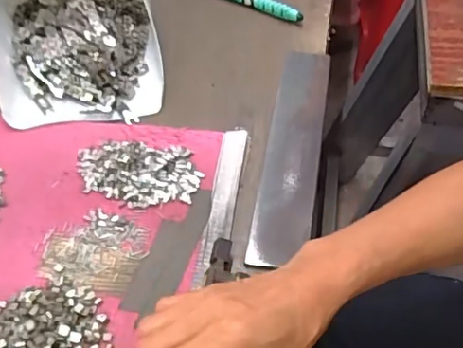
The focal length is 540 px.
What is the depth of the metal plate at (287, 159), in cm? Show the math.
Edge pixels: (314, 54), (274, 267)
True size ≈ 19.9 cm
Size in pixels = √((314 - 274)² + (267 - 54)²) = 217 px
Distance = focal length · true size / size in pixels = 540 · 19.9 / 217 = 49.5 cm
